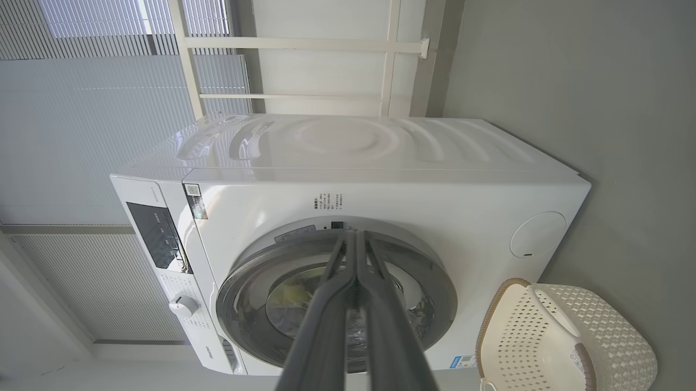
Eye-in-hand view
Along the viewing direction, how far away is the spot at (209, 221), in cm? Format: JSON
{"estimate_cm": 43}
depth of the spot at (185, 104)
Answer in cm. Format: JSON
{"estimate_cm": 103}
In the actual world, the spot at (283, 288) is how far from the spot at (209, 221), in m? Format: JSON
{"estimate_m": 0.19}
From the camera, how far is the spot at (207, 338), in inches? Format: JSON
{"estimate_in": 24}
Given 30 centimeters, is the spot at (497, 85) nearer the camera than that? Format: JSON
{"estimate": false}
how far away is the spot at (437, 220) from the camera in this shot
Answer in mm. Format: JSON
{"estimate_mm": 442}
